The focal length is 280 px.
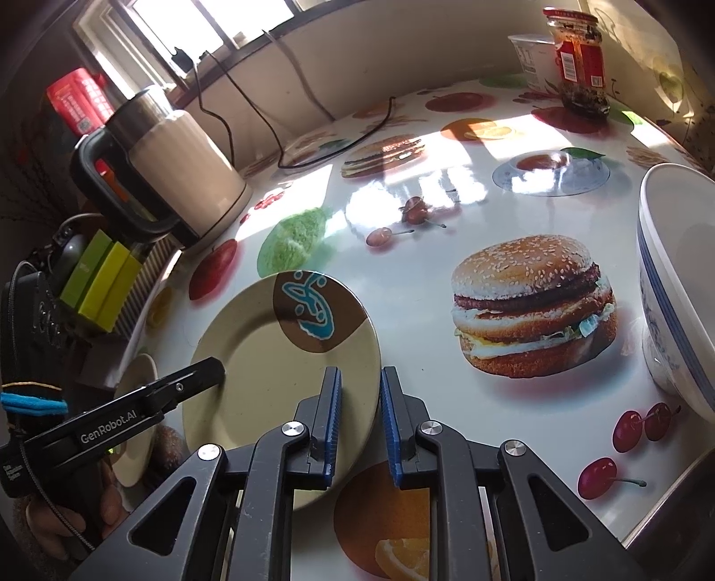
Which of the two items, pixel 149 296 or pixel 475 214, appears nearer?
pixel 475 214

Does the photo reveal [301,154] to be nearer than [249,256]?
No

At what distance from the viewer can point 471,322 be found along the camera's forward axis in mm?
130

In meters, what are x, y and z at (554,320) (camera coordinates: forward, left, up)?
(0.110, -0.097, -0.008)

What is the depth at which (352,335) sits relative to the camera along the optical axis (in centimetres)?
13.5

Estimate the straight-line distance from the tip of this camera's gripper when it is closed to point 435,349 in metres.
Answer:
0.041

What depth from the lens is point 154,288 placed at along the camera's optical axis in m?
0.383

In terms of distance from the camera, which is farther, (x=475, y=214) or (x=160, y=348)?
(x=160, y=348)

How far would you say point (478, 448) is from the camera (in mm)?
72

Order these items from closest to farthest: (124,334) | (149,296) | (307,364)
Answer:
(307,364) < (124,334) < (149,296)

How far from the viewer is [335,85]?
1.240ft

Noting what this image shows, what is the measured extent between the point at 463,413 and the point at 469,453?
0.155 ft

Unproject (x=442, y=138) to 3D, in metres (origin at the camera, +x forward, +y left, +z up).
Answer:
(0.234, -0.086, 0.169)

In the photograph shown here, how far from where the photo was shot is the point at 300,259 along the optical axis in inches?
8.45

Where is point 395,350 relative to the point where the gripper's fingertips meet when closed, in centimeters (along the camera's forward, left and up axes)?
(1.2, -1.9, 1.2)

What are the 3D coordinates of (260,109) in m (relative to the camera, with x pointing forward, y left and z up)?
(0.411, 0.188, 0.378)

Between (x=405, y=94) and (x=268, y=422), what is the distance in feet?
1.608

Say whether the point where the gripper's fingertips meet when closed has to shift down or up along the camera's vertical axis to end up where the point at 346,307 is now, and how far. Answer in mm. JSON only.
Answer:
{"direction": "up", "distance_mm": 35}

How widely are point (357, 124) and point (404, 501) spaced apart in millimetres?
430

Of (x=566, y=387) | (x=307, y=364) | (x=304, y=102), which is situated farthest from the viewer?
(x=304, y=102)

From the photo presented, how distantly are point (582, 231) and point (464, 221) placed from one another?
8.1cm

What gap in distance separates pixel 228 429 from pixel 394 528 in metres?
0.114

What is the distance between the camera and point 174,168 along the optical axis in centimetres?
24.6

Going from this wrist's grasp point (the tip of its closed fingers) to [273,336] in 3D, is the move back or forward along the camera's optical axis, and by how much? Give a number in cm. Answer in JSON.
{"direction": "forward", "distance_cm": 3.9}

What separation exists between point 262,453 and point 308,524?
80 millimetres

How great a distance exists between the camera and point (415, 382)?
127mm

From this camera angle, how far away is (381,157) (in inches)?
10.02
